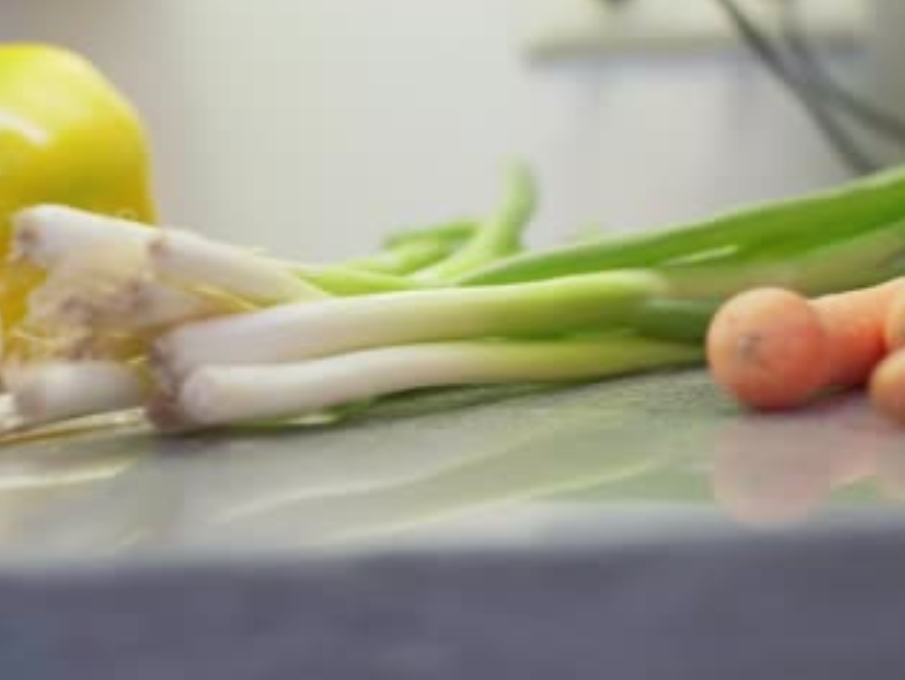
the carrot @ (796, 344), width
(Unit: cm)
2.2 cm.
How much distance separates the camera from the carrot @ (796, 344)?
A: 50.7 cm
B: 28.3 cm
A
